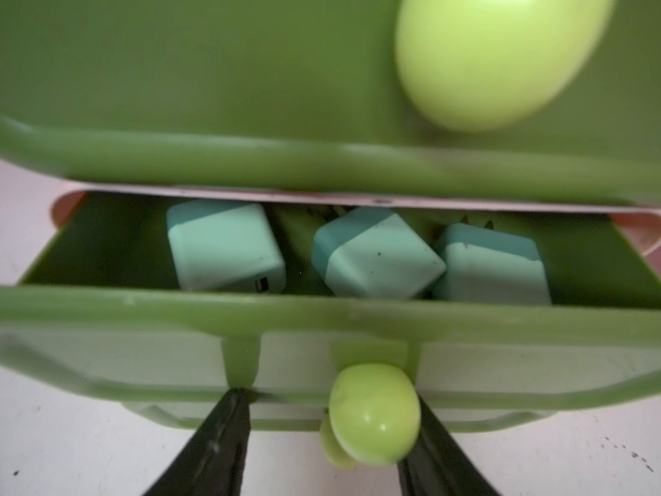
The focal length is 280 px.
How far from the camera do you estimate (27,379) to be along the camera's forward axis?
0.164 meters

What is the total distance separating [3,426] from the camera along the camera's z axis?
0.150m

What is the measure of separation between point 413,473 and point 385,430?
1.8 cm

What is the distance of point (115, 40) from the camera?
50mm

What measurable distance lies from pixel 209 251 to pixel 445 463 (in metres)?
0.096

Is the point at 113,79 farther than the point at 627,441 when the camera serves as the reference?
No

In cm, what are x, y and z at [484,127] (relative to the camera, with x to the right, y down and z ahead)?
(2.7, -2.0, 4.9)

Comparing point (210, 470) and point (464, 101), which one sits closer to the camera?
point (464, 101)

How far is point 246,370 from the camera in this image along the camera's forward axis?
0.079m

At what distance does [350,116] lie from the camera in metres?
0.053

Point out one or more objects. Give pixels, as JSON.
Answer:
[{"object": "open olive-green drawer", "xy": [115, 339]}]

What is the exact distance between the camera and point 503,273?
0.377 ft

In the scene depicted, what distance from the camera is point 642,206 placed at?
0.220 ft

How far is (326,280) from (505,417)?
0.319ft

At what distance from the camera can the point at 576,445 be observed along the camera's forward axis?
0.175 meters

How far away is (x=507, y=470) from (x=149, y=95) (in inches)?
9.07

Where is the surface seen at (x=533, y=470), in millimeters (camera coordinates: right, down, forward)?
(120, 122, 165)

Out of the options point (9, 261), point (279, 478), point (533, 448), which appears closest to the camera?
point (279, 478)
